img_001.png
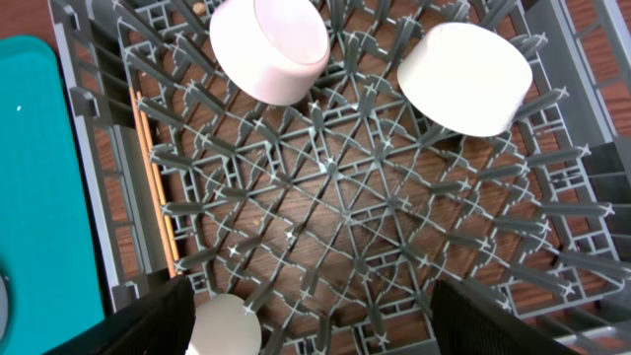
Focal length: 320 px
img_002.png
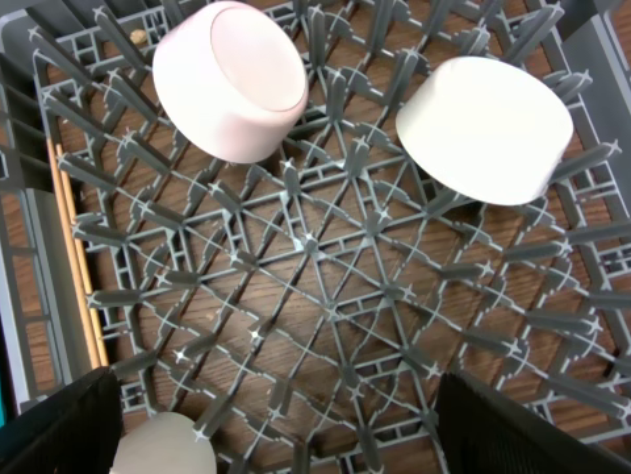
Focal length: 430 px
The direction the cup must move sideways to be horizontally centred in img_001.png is left.
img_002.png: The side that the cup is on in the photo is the left.
